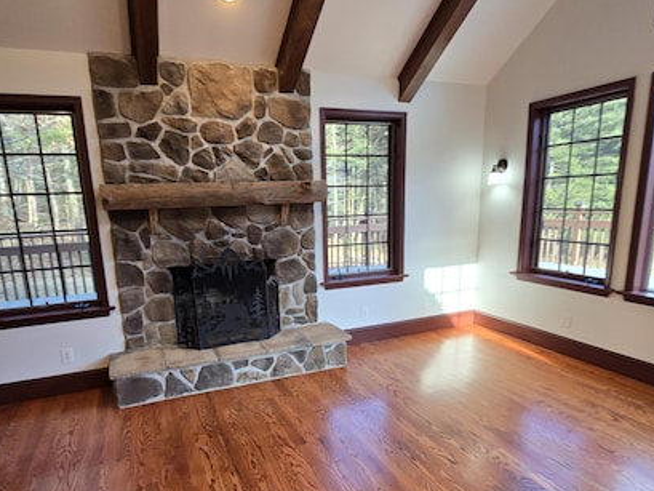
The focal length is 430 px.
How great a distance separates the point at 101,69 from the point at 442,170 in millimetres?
3256

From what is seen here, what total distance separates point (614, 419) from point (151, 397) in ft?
10.6

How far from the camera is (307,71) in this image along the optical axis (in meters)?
3.94

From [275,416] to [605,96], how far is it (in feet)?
11.8

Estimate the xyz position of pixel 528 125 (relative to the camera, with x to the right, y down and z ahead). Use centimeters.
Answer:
(189, -110, 434)

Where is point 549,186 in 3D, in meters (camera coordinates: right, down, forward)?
(2.10, -0.53, 4.30)

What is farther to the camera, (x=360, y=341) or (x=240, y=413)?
(x=360, y=341)

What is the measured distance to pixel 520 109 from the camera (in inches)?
174

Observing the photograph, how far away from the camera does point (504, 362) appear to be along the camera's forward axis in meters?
3.83

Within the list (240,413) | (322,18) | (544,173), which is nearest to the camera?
(240,413)

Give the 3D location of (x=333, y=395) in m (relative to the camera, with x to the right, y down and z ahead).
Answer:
(0.04, 1.17, 3.17)

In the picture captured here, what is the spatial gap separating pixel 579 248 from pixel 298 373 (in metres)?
2.79

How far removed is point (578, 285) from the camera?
3885 mm

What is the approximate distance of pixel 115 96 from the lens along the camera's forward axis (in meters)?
3.29

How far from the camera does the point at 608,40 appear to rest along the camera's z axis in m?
3.66

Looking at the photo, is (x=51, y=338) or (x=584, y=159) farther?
(x=584, y=159)

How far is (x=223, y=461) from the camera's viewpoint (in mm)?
2338

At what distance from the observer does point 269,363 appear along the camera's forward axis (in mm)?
3446

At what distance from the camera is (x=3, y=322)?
9.87 ft

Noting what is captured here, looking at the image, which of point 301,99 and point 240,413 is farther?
point 301,99

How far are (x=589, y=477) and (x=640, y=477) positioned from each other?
0.85ft

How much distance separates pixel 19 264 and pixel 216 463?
2.24 metres

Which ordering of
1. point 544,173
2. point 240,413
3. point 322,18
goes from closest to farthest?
point 240,413
point 322,18
point 544,173
